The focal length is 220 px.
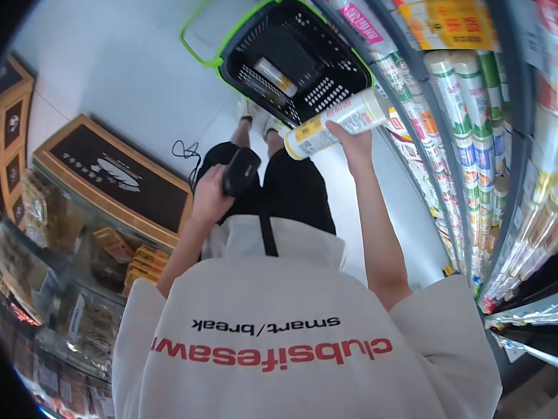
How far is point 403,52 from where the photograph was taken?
1.112ft

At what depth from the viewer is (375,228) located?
386 mm

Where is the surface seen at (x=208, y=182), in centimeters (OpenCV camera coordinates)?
(-14.4, -5.3, 42.0)

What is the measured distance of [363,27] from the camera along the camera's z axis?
407mm

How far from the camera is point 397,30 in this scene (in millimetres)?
294

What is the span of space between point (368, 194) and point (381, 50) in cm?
45.7

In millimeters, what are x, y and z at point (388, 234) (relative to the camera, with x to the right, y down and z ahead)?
(208, 50, 375)

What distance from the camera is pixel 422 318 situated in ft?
0.731

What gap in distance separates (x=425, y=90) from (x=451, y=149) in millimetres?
242

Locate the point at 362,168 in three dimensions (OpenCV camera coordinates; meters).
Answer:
(0.161, -0.079, 0.395)

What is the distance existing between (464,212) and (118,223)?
1635 mm

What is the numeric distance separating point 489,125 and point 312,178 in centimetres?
56.5

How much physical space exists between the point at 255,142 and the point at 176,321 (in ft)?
3.202

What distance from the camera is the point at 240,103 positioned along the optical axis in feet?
3.287

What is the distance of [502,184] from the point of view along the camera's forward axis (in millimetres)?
443

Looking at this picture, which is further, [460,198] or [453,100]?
[460,198]

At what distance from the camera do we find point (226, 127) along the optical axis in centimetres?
104.9

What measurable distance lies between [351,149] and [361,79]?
1.695 ft

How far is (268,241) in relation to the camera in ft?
1.439
